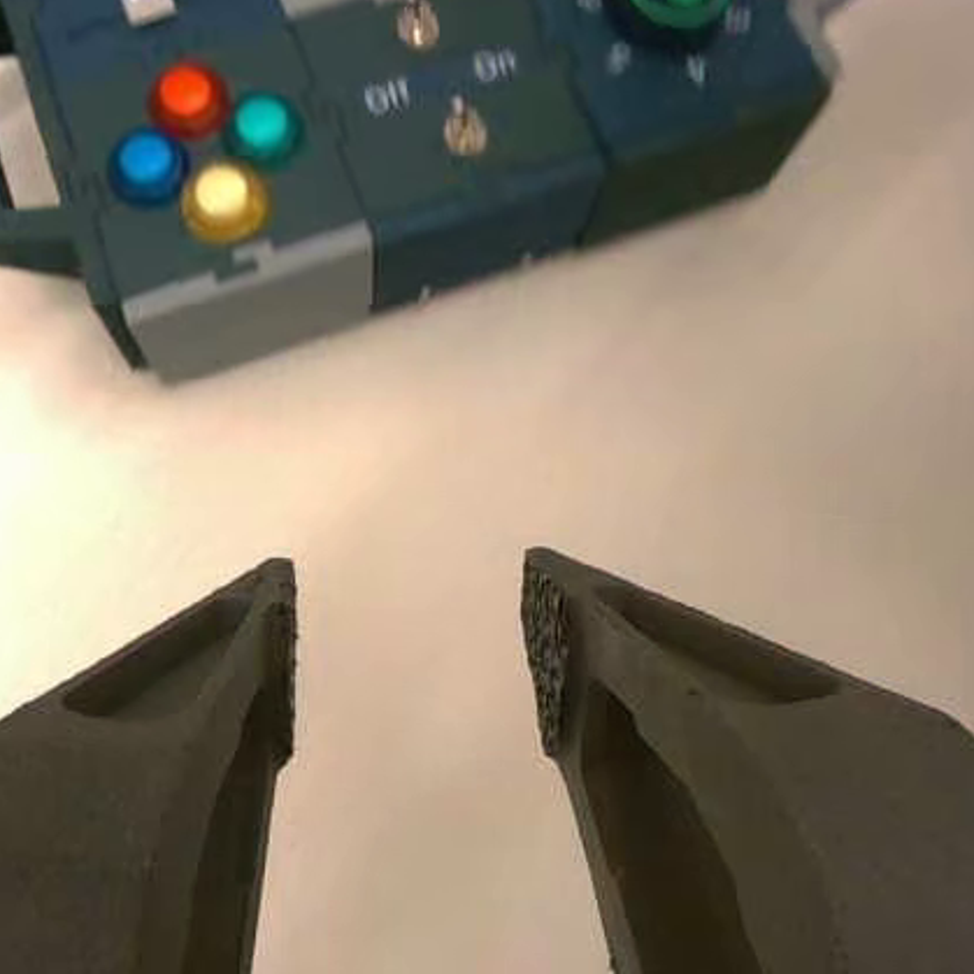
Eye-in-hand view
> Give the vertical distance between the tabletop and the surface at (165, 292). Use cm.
8.7 centimetres
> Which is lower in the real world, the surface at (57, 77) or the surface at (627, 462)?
The surface at (627, 462)
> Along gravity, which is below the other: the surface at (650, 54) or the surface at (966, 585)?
The surface at (966, 585)
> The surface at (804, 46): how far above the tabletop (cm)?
8.8 centimetres
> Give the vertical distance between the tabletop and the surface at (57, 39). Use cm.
8.8 centimetres
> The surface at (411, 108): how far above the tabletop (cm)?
8.7 centimetres
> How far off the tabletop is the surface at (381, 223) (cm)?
8.7 centimetres
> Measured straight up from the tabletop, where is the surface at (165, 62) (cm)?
8.7 centimetres
